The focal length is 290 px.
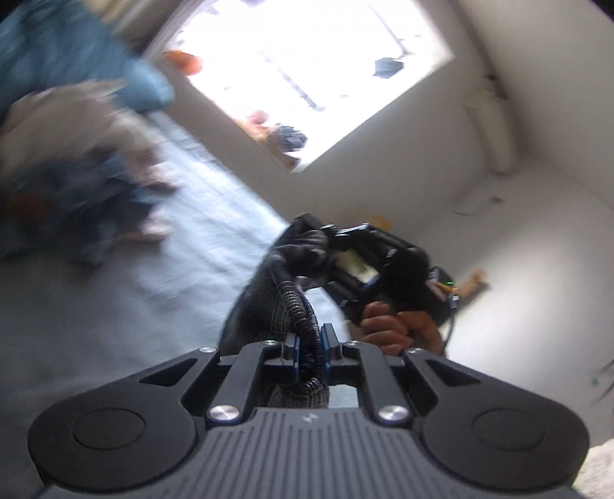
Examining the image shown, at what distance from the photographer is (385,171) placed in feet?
7.157

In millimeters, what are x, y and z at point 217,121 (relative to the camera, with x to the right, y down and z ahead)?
(-642, -996, 1768)

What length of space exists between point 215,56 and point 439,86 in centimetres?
184.8

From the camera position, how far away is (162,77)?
1.492m

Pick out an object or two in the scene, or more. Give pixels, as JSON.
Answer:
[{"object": "dark grey checked garment", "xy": [269, 296]}, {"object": "bright window", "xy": [307, 65]}, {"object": "grey-blue cover", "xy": [215, 215]}]

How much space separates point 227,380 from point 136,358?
54.8cm

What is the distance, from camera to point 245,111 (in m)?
2.144

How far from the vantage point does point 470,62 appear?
1682 mm

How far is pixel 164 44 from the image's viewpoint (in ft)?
4.157

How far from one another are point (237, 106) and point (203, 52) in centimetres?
59.3

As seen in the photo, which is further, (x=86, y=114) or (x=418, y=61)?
(x=418, y=61)

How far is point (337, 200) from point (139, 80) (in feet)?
5.603

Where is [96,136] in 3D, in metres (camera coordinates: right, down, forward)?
(-0.471, -0.281, 0.458)

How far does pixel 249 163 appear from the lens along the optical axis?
1.973m

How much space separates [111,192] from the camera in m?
0.508

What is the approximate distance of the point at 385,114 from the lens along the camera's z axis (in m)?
1.916

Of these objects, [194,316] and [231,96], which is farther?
[231,96]

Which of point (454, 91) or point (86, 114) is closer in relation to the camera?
point (86, 114)
